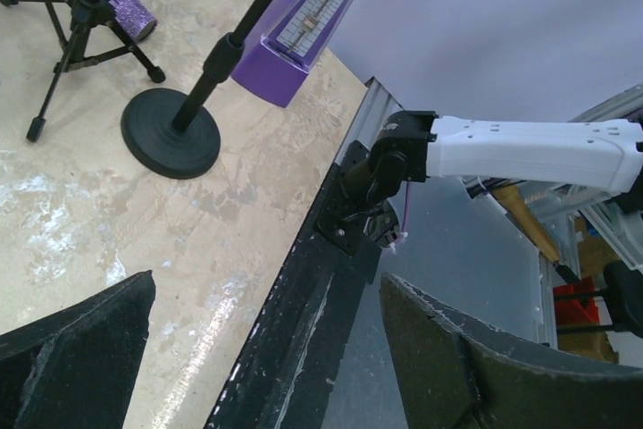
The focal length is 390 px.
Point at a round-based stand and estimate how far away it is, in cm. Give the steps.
Pixel: (177, 154)
Edge pixels: (128, 104), (213, 164)
Size in pixels = √((213 - 128)² + (164 - 104)²) = 104 px
Physical size ≈ 10.6 cm
Distance from the camera = focal length · physical size / size in pixels = 390 · 10.6 / 104 = 39.8 cm
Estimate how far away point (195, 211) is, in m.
0.409
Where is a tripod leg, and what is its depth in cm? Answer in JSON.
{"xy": [156, 73], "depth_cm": 43.0}
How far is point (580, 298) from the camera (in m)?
2.123
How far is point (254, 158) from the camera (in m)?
0.488
